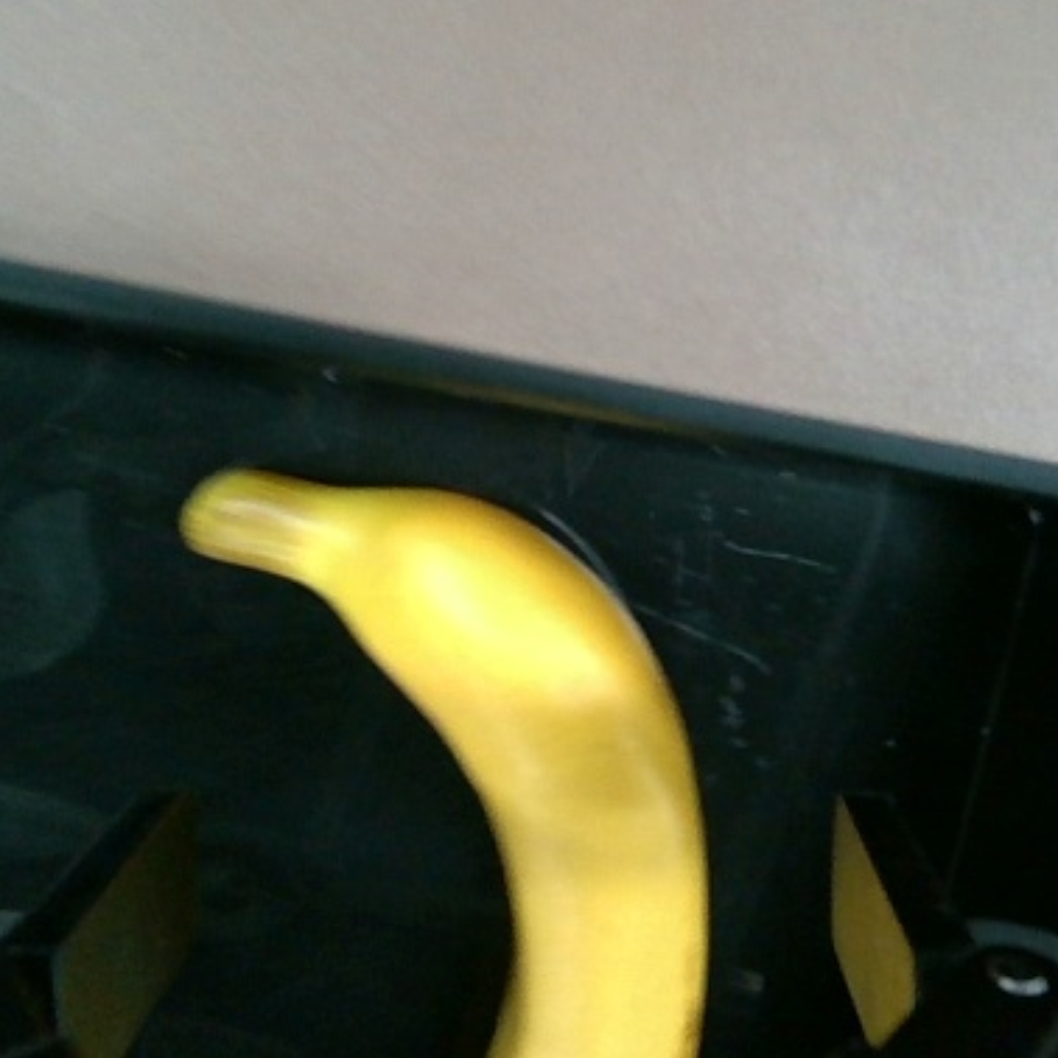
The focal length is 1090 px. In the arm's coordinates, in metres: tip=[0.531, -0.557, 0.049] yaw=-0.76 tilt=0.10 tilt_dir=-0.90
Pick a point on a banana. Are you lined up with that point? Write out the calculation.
Banana: pixel (575, 799)
Spot straight below the gripper: (511, 806)
Offset right in the picture: about 0.010 m
Offset up in the picture: about 0.003 m
Picture right, in the arm's axes = (cos(yaw), sin(yaw)) = (cos(-0.76), sin(-0.76)) = (0.725, -0.689)
Picture up, in the arm's axes = (-sin(yaw), cos(yaw)) = (0.689, 0.725)
Move = offset right * picture right + offset up * picture up = 0.010 * (0.725, -0.689) + 0.003 * (0.689, 0.725) = (0.009, -0.005) m
New position = tip + move = (0.531, -0.557) + (0.009, -0.005) = (0.540, -0.562) m
Length of the move = sqrt(0.009^2 + (-0.005)^2) = 0.010 m
Lined up (within 0.02 m)? 0.010 < 0.02, so yes
